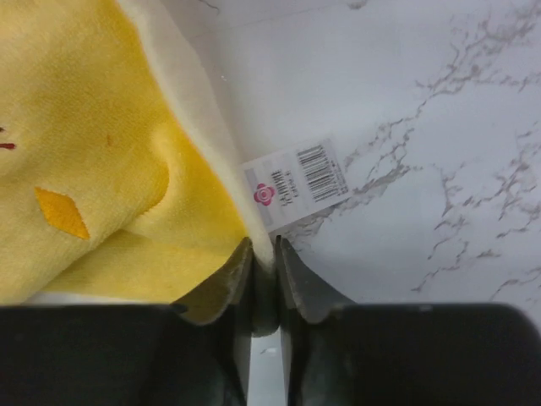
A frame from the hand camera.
Depth reading at pixel [90, 16]? (in centimetres) Depth: 11.9 centimetres.
Check whether the distance from the camera to pixel [49, 265] is below 5.4 centimetres. Reply YES or NO. NO.
For this image, determine the depth of pixel [424, 82]. (in centimetres) Close to 13.9 centimetres.
What's the range from the camera to pixel [390, 199]? (in centimetres) About 14.6 centimetres from the camera.
